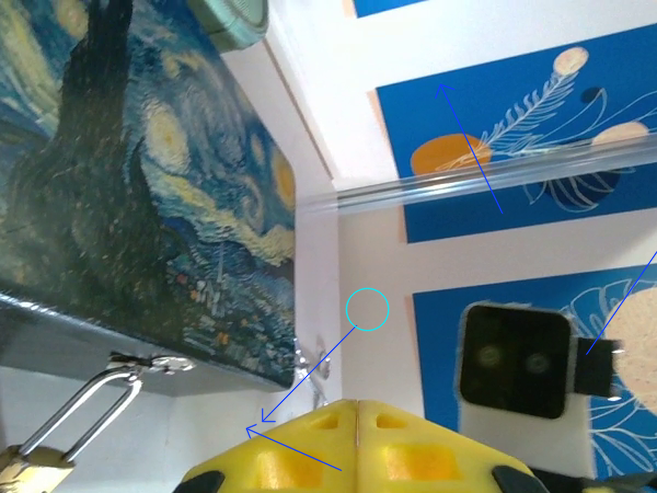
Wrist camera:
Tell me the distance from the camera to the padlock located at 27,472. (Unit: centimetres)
17 cm.

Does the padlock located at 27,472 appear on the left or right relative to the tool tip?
Left.

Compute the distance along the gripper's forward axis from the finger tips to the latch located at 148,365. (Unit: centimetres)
7 cm.

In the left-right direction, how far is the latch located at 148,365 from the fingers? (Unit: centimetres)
Left: 9 cm.

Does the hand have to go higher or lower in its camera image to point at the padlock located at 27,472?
Down.

